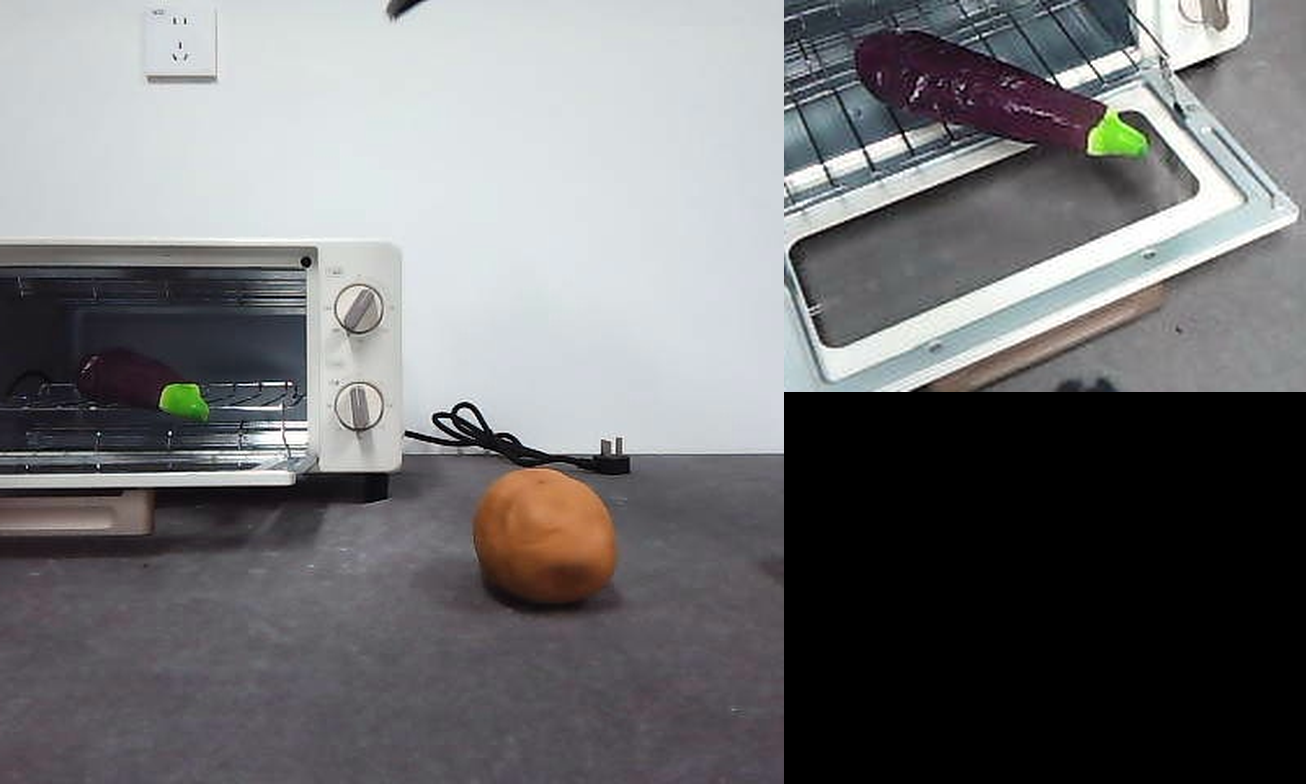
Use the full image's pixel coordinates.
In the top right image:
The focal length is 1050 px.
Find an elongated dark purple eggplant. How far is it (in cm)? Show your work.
Pixel: (979, 91)
Endpoints: (853, 53), (1148, 143)
Apparent span = √((1148 - 853)² + (143 - 53)²) = 308 px
True span ≈ 17.3 cm
Distance from the camera = focal length · true span / apparent span = 1050 · 17.3 / 308 = 59.0 cm
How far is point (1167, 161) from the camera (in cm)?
66.0
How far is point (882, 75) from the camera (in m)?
0.581
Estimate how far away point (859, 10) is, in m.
0.730
